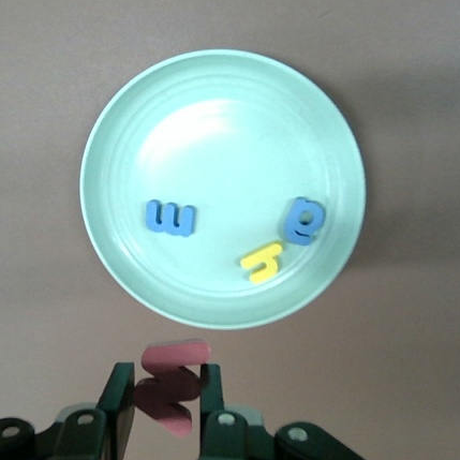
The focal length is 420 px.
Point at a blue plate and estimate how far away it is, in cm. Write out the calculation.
Position in the image: (223, 183)
Opposite edges: (80, 189), (365, 189)
Span in the image = 365 - 80 = 285 px
Physical span: about 19.7 cm
Depth = focal length * physical span / span in the image = 420 * 19.7 / 285 = 29.0 cm
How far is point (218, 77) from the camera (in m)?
0.274
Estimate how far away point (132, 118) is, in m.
0.293
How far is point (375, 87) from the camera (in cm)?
27.1
